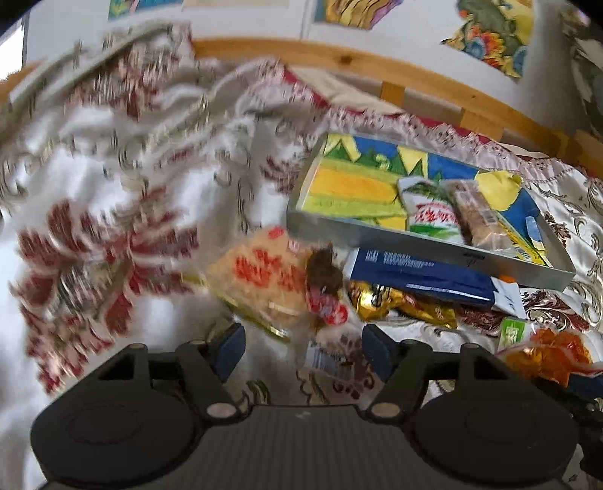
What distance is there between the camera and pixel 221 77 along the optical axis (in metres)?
0.350

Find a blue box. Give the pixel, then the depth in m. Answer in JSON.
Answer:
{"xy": [422, 277], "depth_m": 0.221}

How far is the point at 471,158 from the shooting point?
0.430 metres

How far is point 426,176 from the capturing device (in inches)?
15.88

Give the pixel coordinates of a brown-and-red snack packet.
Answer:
(325,290)

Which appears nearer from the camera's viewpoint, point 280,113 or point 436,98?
point 280,113

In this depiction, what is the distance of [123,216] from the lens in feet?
0.683

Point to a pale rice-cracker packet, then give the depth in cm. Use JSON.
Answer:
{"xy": [260, 275], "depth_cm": 17.2}

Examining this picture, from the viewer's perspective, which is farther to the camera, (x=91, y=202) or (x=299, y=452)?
(x=91, y=202)

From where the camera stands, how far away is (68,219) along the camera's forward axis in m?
0.162

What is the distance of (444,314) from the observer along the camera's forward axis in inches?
8.60

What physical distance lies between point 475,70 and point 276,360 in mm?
724

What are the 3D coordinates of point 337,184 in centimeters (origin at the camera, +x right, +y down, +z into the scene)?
(4.3, -10.0, 35.4)

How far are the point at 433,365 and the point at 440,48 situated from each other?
0.679 meters

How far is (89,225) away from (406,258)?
10.97 inches

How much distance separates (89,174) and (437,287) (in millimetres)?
338

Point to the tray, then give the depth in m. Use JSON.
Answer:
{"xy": [433, 245], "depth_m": 0.239}

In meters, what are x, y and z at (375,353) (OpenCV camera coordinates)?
(0.032, 0.041, 0.119)

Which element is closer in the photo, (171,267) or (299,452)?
(299,452)

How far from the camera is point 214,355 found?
0.101 m

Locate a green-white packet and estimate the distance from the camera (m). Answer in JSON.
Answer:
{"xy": [430, 215], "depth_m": 0.290}

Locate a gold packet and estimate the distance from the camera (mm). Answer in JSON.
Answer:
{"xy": [400, 305], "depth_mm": 214}

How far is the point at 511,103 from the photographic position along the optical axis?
474 mm
